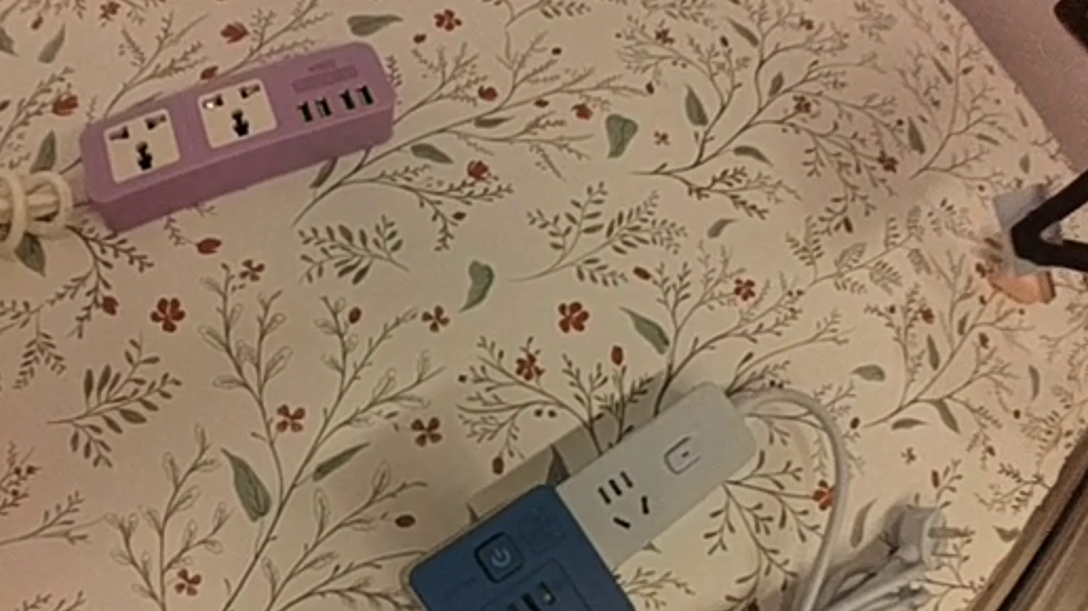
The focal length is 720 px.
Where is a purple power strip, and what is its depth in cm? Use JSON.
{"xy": [163, 156], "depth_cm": 29.8}
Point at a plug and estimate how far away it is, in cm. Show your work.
Pixel: (669, 466)
Endpoints: (633, 433), (691, 510)
Span in pixels = sqrt((691 - 633)**2 + (510 - 433)**2) = 96 px
Physical span ~ 4.4 cm
Distance from the camera = focal length * physical span / span in pixels = 720 * 4.4 / 96 = 33.0 cm
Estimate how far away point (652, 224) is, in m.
0.386
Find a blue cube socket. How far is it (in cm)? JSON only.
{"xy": [523, 595], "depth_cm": 23.0}
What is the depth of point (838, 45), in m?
0.480
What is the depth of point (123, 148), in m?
0.294
